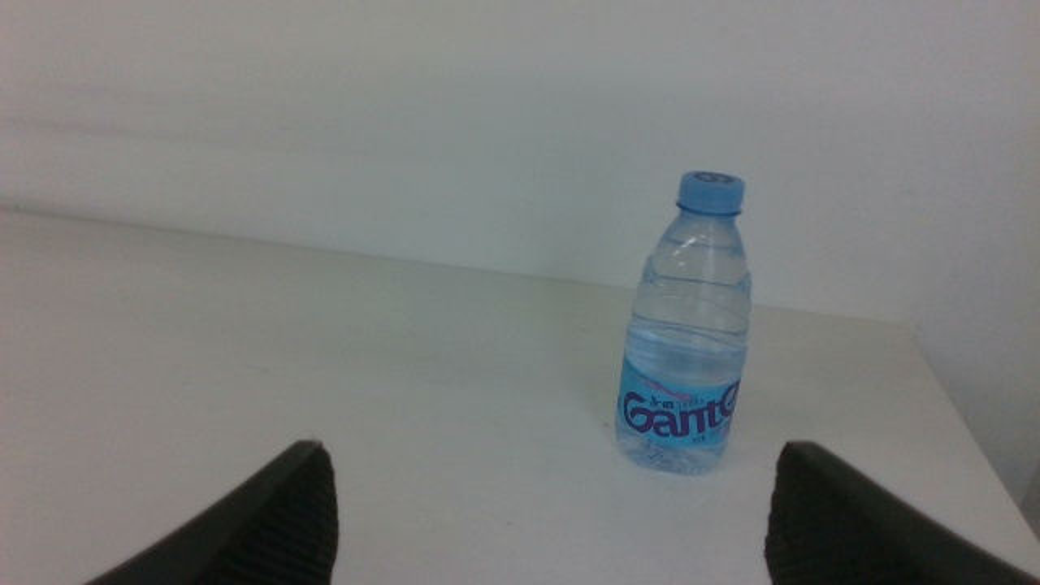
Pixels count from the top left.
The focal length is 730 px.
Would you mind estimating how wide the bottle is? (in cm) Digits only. 6.1
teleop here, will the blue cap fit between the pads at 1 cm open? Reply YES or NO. NO
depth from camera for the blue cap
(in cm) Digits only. 35.0
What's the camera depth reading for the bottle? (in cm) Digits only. 37.2
